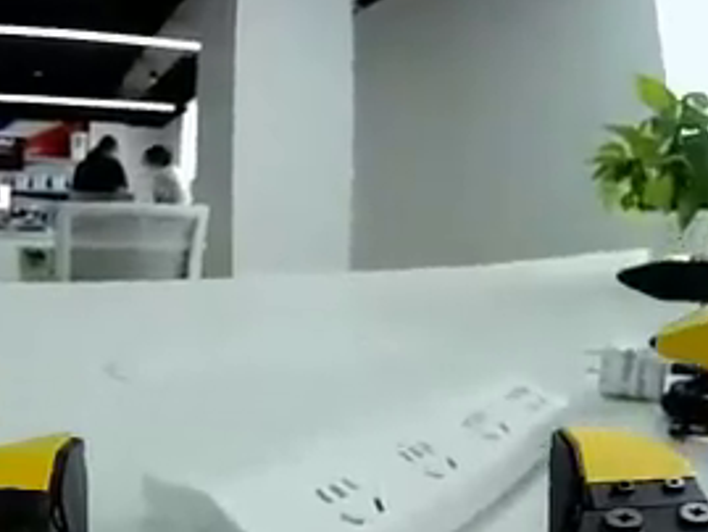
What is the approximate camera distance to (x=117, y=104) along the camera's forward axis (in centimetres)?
479.2

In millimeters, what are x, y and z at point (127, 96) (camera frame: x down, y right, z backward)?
(-1599, -2180, -4875)

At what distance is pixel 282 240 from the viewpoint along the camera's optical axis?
281.6 centimetres

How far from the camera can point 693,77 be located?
195.9 centimetres

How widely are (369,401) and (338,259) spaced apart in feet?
8.646

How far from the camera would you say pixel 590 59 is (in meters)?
2.337

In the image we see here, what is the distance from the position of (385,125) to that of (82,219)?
2.575 metres

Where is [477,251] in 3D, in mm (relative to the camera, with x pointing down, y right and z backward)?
(-68, 678, -3013)

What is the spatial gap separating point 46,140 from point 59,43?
929 millimetres

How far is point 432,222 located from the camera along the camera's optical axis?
3.300 metres

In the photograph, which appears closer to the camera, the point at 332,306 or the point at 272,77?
the point at 332,306

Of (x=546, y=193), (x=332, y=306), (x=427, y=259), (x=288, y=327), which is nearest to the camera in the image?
(x=288, y=327)

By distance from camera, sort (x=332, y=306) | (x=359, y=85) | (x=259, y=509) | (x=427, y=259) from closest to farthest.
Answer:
(x=259, y=509)
(x=332, y=306)
(x=427, y=259)
(x=359, y=85)

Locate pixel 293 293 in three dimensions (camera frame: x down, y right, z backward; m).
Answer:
(0.042, -0.089, -0.822)

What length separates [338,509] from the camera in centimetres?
17.3

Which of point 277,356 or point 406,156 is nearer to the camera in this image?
point 277,356

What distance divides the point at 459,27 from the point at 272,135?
130.3cm

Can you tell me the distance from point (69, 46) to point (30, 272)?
331.4 cm

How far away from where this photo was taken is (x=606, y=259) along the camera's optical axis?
4.175 feet

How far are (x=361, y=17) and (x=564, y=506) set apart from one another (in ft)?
13.601

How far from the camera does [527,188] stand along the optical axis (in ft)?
8.915

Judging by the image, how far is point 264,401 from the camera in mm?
363

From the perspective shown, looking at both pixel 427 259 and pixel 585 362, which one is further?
pixel 427 259
